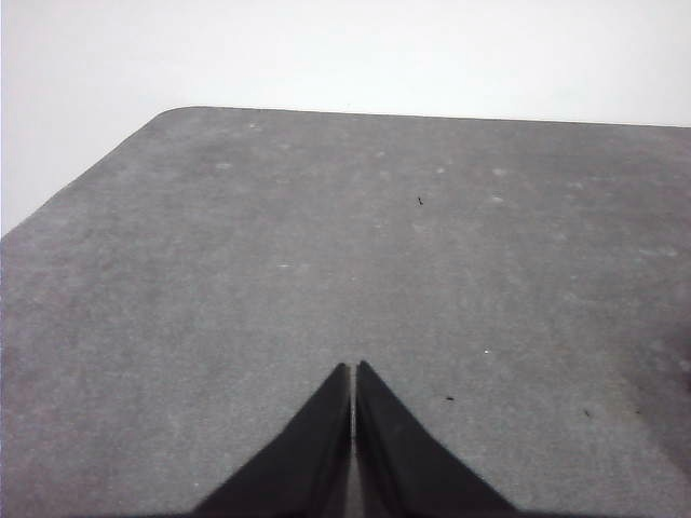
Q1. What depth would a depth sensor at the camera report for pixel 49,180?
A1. 0.770 meters, roughly.

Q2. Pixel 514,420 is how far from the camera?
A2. Its depth is about 0.258 meters.

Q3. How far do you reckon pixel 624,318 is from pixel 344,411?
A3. Straight line: 0.299 meters.

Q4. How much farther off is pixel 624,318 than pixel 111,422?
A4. It's 0.085 meters deeper.

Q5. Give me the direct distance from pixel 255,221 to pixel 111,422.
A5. Around 0.219 meters, point to point.

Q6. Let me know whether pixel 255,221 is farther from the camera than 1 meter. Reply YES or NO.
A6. NO.

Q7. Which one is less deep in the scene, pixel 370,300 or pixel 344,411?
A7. Closer: pixel 344,411

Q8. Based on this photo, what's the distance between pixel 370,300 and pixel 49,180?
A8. 0.668 meters

